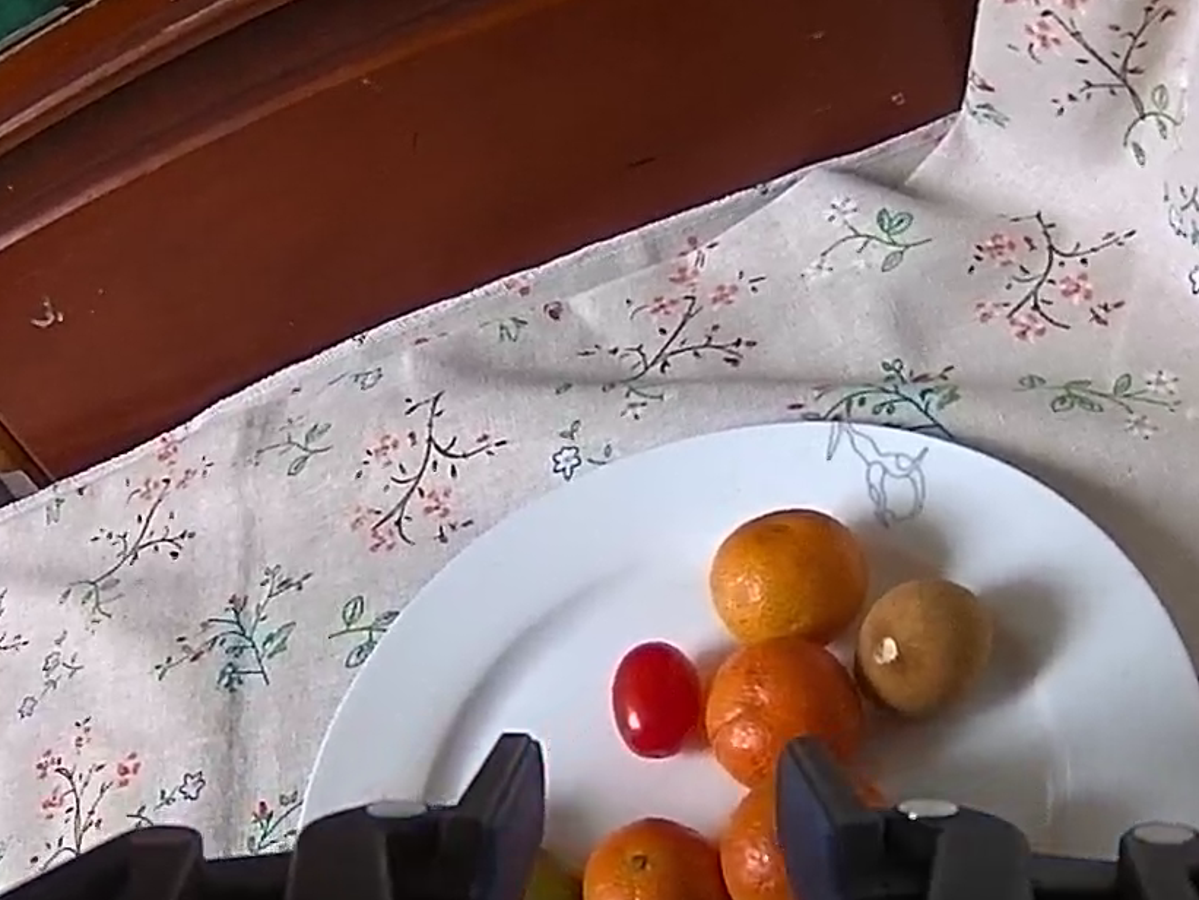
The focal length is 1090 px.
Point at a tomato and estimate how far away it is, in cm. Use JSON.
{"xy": [654, 687], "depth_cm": 23.6}
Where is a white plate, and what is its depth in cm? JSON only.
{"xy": [1085, 734], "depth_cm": 20.8}
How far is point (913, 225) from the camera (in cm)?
32.2
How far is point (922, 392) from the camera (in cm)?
28.2
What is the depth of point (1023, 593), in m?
0.233
